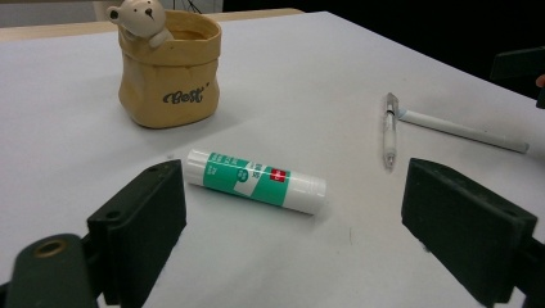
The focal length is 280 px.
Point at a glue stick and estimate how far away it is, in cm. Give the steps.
Pixel: (284, 189)
Endpoints: (251, 197), (259, 163)
Size in pixels = sqrt((259 - 251)^2 + (197 - 163)^2) = 35 px
Real size ≈ 2.4 cm
Depth = focal length * real size / size in pixels = 280 * 2.4 / 35 = 19.2 cm
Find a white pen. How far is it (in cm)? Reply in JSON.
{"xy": [391, 117], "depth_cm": 32.4}
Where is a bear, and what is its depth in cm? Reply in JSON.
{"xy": [140, 16], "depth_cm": 17.4}
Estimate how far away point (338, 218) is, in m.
0.201
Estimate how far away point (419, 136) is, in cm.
30.8
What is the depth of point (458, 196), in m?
0.075
